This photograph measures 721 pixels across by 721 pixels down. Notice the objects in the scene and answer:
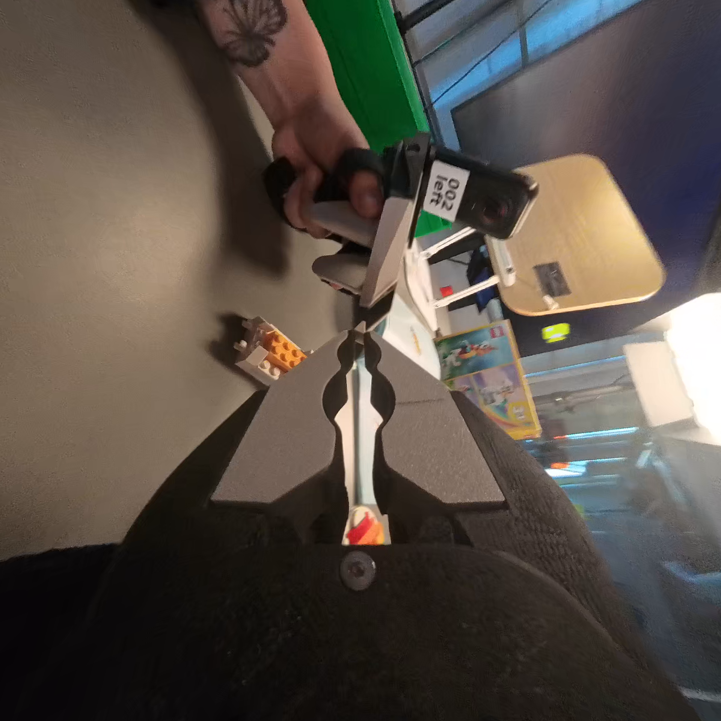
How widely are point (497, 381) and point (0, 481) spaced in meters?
0.502

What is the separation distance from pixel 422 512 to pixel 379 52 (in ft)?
1.367

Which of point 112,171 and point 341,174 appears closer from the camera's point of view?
point 112,171

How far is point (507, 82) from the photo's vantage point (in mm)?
1102

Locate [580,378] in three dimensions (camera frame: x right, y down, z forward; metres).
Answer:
(3.450, 0.285, 4.738)

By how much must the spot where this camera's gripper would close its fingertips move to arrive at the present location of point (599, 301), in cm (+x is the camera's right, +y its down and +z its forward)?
(38.2, -8.1, 33.1)

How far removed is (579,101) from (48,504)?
1702 millimetres

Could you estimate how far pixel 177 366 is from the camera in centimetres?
13.7

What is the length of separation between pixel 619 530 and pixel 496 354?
5.990 meters

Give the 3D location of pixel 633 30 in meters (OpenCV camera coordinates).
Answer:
(0.876, -1.059, 0.971)

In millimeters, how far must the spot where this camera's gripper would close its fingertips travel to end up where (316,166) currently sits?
134

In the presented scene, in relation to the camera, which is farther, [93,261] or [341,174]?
[341,174]

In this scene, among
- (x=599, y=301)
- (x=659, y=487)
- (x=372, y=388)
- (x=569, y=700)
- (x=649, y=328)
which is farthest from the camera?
(x=659, y=487)

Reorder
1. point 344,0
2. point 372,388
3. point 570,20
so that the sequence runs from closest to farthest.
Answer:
point 372,388
point 344,0
point 570,20

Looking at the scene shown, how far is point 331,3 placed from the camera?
0.933 feet

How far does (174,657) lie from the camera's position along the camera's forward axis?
0.136 feet

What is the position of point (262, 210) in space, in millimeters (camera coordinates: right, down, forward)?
(-72, -110, 222)

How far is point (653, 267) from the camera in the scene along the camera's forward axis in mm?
485

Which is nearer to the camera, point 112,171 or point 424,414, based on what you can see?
point 424,414

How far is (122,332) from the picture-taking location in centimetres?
12.0

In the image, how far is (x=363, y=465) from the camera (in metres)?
0.257

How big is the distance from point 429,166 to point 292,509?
0.238 metres

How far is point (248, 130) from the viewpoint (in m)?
0.228

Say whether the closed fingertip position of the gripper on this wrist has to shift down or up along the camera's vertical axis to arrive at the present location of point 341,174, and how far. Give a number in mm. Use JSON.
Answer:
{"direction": "up", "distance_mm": 99}

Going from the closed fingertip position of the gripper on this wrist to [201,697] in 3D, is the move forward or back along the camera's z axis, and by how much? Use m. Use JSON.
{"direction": "back", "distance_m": 0.115}

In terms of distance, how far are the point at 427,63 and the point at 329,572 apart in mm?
3017

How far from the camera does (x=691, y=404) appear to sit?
609 millimetres
